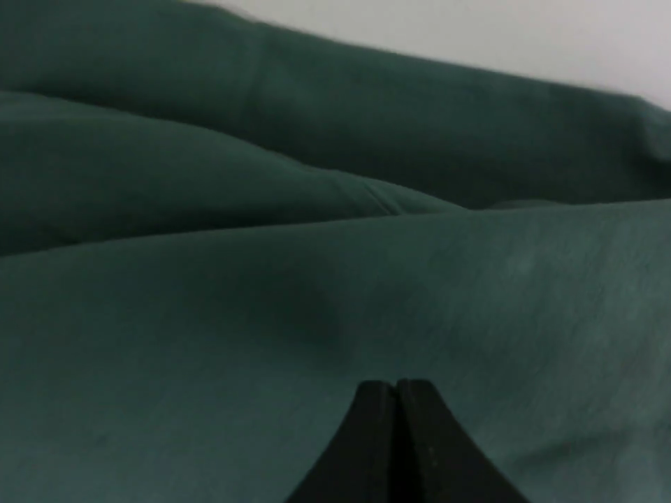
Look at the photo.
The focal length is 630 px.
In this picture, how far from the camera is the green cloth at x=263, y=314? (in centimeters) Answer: Approximately 16.9 centimeters.
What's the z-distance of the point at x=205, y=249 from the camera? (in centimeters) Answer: Approximately 17.5 centimeters.
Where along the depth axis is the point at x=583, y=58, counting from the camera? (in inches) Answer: Approximately 8.7 inches.
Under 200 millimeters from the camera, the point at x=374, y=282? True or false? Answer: True.
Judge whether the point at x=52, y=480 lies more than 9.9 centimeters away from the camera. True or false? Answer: True.
